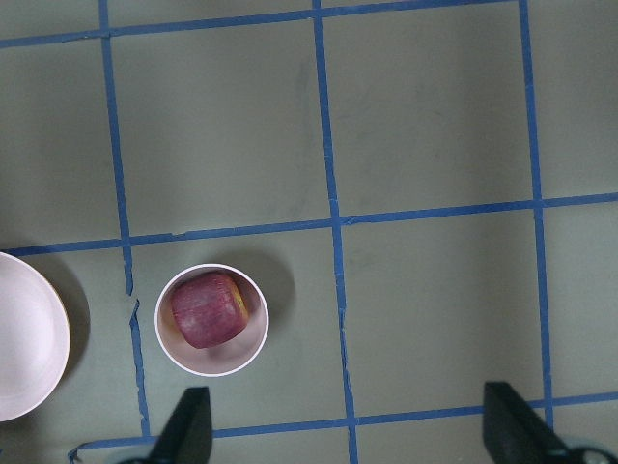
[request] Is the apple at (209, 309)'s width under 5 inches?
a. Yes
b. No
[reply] a. Yes
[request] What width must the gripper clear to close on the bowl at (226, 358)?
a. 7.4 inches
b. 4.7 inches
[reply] b. 4.7 inches
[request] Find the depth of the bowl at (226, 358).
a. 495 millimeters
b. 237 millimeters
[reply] a. 495 millimeters
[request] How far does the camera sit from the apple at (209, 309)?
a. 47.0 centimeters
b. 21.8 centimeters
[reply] a. 47.0 centimeters
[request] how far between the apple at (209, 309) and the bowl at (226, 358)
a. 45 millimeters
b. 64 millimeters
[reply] b. 64 millimeters
